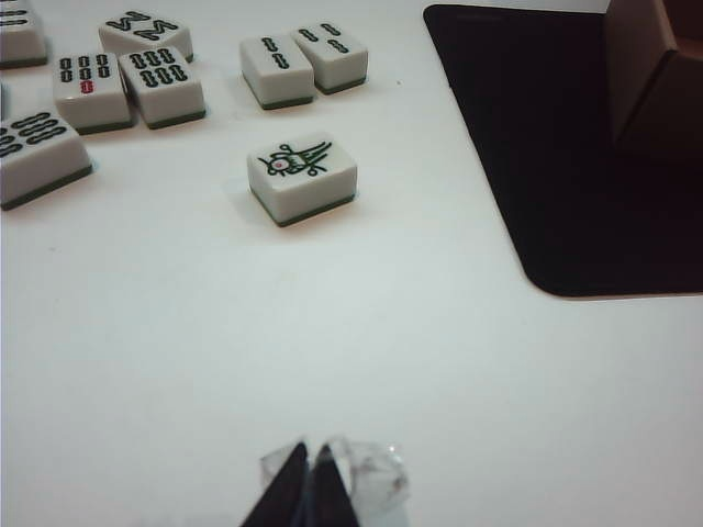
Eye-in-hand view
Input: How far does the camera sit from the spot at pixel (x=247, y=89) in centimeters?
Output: 30.5cm
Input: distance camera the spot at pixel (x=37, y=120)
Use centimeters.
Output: 23.4cm
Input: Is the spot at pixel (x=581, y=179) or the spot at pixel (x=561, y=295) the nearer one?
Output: the spot at pixel (x=561, y=295)
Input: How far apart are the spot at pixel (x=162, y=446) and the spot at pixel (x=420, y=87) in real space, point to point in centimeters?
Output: 25.7cm
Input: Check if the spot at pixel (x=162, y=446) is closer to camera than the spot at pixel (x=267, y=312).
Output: yes
